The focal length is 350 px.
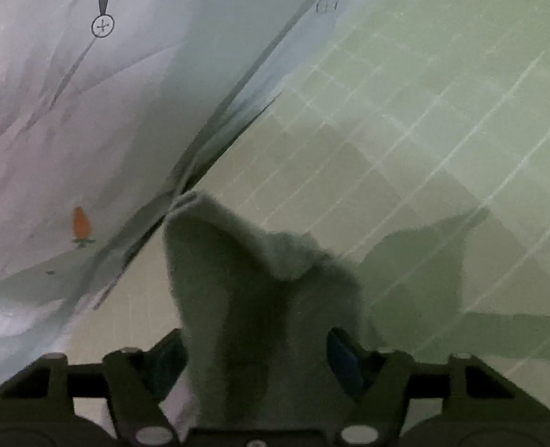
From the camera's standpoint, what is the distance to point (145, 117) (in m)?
0.401

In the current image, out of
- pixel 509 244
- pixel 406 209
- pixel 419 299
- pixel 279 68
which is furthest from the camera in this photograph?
pixel 279 68

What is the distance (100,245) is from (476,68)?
54.0 centimetres

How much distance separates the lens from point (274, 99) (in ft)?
1.474

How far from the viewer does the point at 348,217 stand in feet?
0.936

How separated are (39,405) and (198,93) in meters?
0.417

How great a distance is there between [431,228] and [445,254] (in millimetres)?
23

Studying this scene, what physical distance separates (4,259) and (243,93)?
45.2cm

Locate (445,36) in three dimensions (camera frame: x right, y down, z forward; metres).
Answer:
(0.173, -0.193, 0.291)

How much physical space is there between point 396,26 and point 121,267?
0.554m

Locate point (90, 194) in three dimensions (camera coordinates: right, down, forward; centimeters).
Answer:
(-25.1, -4.4, 43.3)

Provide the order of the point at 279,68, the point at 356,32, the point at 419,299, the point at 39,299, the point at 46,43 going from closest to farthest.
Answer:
the point at 419,299
the point at 46,43
the point at 356,32
the point at 279,68
the point at 39,299

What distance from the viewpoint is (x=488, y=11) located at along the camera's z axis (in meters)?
0.263

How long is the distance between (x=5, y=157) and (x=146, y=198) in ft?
0.717

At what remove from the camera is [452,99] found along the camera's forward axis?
0.844ft

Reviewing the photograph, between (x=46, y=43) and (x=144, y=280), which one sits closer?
(x=46, y=43)

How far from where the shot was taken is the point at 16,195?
1.308 feet

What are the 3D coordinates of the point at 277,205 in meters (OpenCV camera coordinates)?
(0.002, -0.018, 0.354)

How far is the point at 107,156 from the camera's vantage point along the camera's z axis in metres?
0.412

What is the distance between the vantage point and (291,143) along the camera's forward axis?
15.13 inches

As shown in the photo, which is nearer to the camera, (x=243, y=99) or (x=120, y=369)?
(x=120, y=369)

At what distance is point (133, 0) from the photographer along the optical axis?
0.311 m

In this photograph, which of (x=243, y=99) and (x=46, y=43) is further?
(x=243, y=99)
